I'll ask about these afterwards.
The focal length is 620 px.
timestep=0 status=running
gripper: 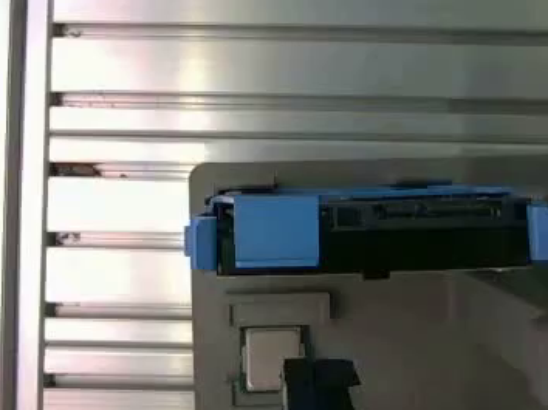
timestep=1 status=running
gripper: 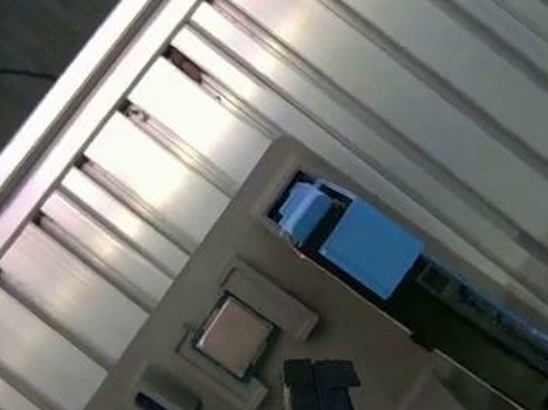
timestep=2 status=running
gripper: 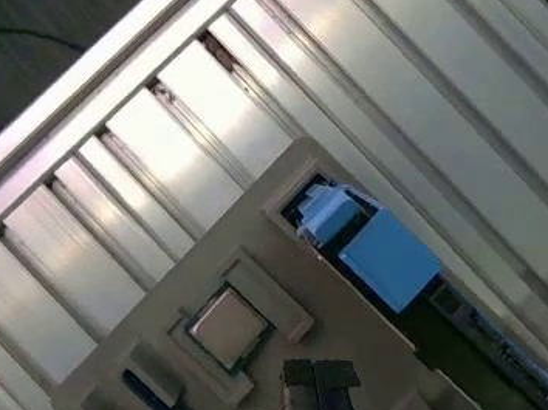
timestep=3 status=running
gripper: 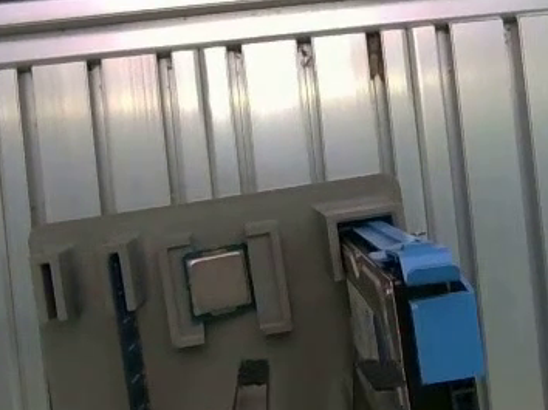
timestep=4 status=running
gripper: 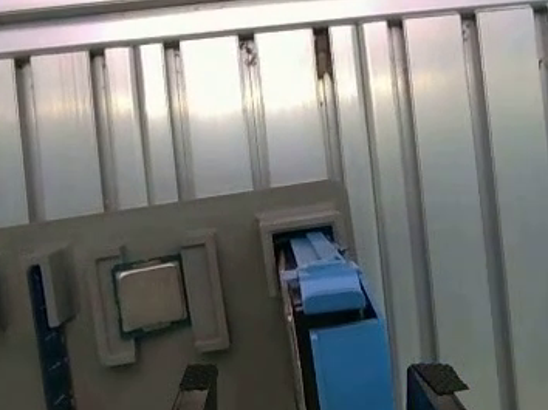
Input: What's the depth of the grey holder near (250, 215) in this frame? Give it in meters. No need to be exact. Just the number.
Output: 0.32
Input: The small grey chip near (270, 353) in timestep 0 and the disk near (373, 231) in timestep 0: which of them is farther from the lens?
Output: small grey chip
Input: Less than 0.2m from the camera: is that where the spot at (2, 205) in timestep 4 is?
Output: no
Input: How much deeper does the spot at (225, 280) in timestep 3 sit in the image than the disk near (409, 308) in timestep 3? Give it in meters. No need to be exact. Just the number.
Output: 0.14
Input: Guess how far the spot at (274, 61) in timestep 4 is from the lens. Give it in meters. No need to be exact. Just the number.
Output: 0.32
